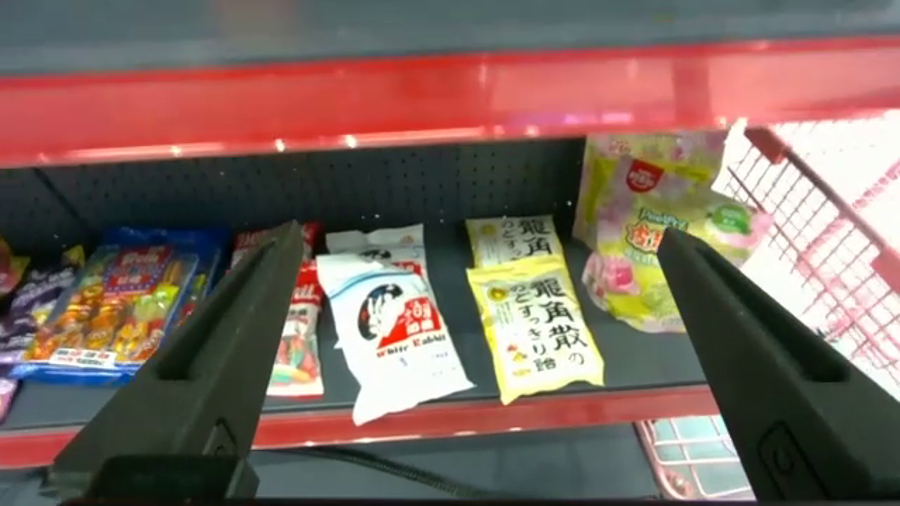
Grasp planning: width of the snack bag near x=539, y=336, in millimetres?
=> Just about 117 millimetres.
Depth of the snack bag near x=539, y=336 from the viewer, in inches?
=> About 21.0 inches from the camera.
